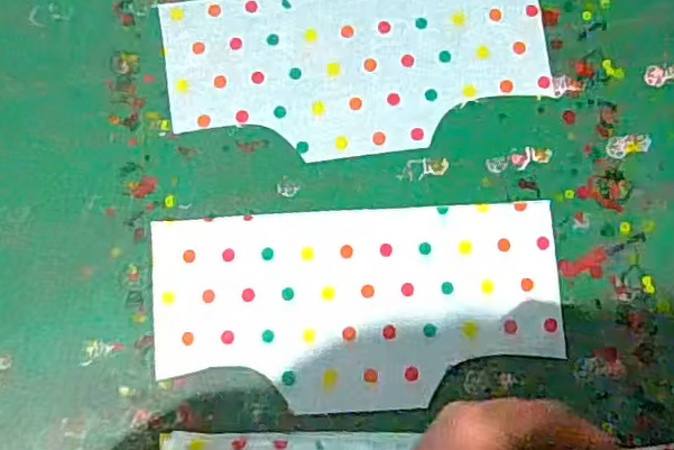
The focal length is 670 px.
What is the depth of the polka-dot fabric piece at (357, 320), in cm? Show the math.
Edge pixels: (152, 320), (560, 302)
Actual size ≈ 28.5 cm
Size in pixels = √((560 − 152)² + (320 − 302)²) = 408 px
Depth = focal length × actual size / size in pixels = 670 × 28.5 / 408 = 46.8 cm
